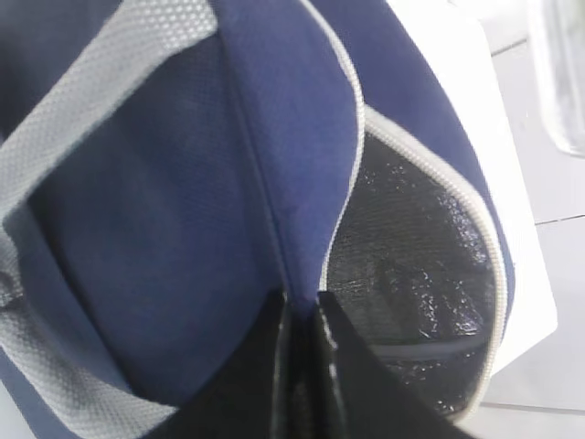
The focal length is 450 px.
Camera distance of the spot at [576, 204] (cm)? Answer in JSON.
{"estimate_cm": 87.3}
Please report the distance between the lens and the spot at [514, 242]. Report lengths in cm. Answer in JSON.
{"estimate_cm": 70.0}
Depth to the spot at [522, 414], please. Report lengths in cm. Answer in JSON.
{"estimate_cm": 97.5}
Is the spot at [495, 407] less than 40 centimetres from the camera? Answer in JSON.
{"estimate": false}
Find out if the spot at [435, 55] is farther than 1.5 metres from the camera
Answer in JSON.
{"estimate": false}
